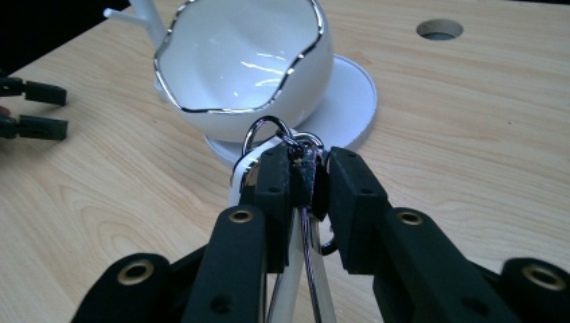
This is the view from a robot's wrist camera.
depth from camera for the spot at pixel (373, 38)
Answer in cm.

34.9 cm.

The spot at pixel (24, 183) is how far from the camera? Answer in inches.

11.4 in, roughly.

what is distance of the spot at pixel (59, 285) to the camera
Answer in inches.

The camera is 8.4 in from the spot at pixel (59, 285).

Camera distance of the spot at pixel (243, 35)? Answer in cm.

That's 26.9 cm.

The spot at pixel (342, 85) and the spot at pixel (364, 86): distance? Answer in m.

Around 0.022 m, point to point.

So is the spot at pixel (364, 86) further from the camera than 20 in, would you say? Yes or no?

no

